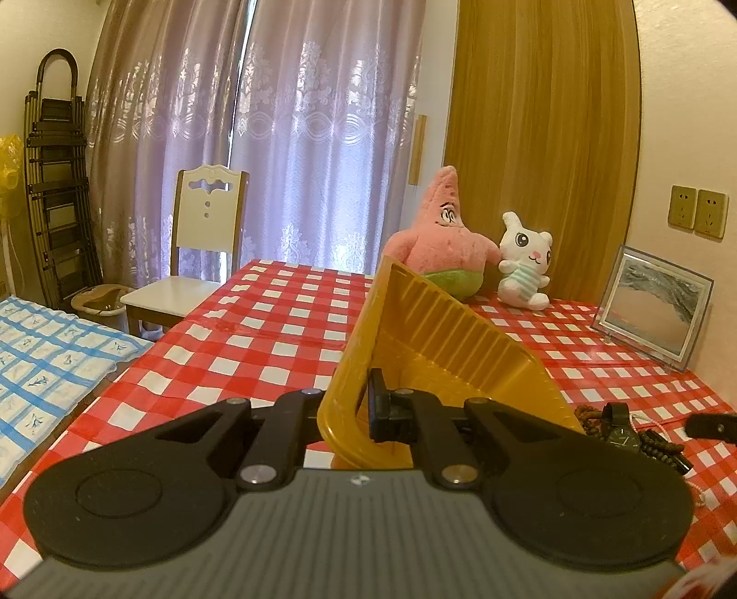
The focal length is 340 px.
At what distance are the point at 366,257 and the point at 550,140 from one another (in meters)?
1.06

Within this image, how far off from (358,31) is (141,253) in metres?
1.57

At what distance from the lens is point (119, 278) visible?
1669 millimetres

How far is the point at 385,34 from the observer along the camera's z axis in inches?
47.93

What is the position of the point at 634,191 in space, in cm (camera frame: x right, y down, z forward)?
(68.2, -24.5, 61.8)

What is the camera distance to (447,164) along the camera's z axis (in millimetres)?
634

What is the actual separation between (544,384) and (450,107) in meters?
0.55

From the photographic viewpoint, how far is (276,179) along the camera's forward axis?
4.815 ft

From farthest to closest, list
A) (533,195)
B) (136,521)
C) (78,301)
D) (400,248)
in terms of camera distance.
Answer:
(78,301) > (533,195) > (400,248) > (136,521)

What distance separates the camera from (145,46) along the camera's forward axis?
120.9 centimetres

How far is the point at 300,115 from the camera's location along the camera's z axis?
1376mm

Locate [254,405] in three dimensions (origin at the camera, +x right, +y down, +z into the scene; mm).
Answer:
(-94, 101, 284)

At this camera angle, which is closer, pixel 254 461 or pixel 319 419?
pixel 254 461

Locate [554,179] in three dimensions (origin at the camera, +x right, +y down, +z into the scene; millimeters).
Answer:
(421, -241, 628)

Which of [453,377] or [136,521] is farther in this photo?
[453,377]

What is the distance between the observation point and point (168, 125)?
4.528 ft

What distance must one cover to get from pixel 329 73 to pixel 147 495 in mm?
1637

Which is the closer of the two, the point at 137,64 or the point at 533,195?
the point at 533,195

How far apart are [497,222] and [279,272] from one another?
0.45m

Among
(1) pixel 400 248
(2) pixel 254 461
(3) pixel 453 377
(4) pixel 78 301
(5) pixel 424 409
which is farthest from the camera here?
(4) pixel 78 301

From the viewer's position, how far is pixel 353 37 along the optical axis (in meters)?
1.25

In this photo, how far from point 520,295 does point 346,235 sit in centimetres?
105.8

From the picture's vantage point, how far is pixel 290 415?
87 mm
